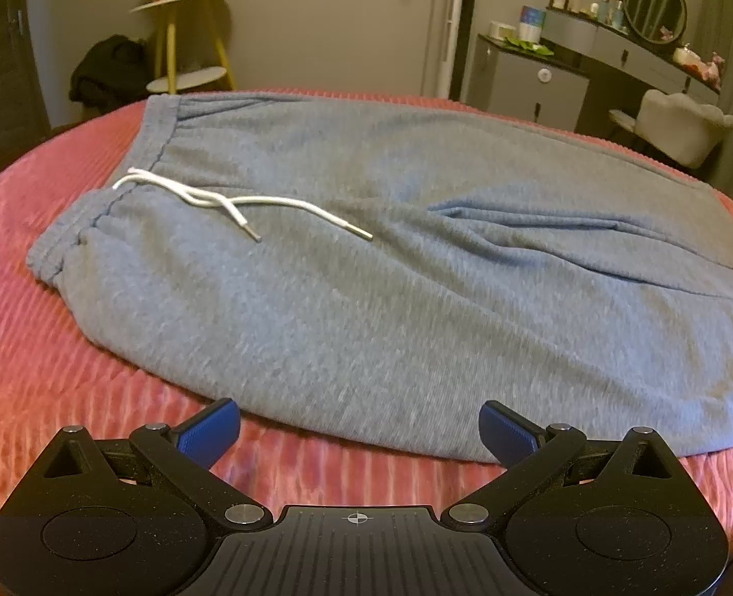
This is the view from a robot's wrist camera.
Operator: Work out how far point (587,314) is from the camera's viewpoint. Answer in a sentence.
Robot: I'd estimate 27.9 centimeters.
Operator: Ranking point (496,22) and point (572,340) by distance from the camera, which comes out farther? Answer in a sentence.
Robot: Point (496,22), it's more distant.
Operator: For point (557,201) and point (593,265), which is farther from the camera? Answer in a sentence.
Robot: Point (557,201) is the farther one.
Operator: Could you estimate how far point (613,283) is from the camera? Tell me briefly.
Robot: Approximately 30.7 centimeters.
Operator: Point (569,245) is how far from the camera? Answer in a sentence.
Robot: That's 32.8 centimeters.
